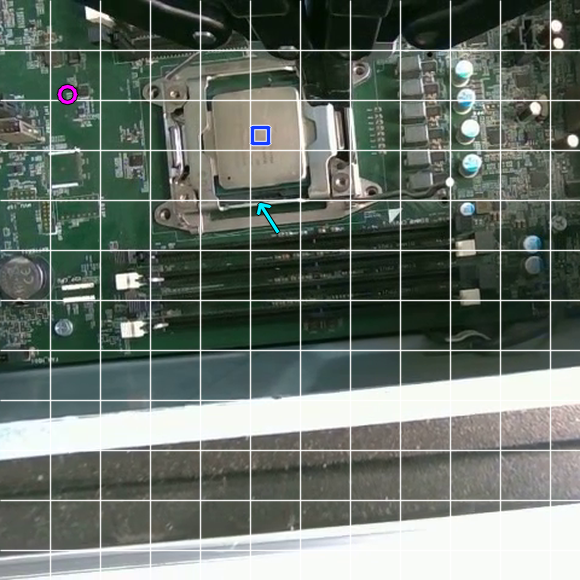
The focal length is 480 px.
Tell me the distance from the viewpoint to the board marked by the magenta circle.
8.5 inches
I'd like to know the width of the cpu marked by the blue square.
1.6 inches
